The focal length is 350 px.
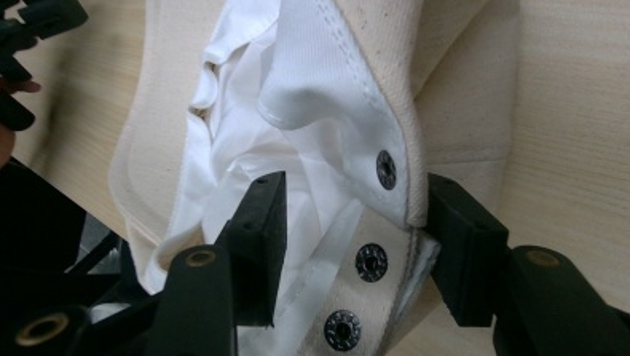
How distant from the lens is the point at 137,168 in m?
0.286

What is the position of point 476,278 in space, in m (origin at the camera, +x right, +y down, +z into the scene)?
(0.033, 0.021, 0.070)

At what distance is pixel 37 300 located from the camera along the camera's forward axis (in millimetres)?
462

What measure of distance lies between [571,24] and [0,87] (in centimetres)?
42.4

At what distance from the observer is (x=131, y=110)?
0.953ft

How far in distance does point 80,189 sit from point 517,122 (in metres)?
0.373

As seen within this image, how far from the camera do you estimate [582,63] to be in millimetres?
130

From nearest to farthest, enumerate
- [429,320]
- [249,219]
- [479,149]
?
1. [249,219]
2. [479,149]
3. [429,320]

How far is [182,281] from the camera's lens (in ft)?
0.206

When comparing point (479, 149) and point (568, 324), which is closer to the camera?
point (568, 324)

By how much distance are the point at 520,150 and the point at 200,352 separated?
0.470ft

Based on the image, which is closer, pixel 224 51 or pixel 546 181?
pixel 546 181

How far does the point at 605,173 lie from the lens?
0.128 metres

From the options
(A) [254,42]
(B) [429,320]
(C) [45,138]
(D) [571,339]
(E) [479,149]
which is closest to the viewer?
(D) [571,339]

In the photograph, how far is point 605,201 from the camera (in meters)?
0.128

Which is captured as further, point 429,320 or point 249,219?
point 429,320

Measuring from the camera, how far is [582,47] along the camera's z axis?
130mm

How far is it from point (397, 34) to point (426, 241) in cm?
4.8

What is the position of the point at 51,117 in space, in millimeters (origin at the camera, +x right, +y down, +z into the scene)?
(-282, -65, 375)

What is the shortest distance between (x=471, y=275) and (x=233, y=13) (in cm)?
20.6

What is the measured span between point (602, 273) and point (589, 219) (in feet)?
0.068

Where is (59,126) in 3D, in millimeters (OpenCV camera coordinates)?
(-266, -53, 364)

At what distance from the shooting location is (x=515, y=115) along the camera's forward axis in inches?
5.62
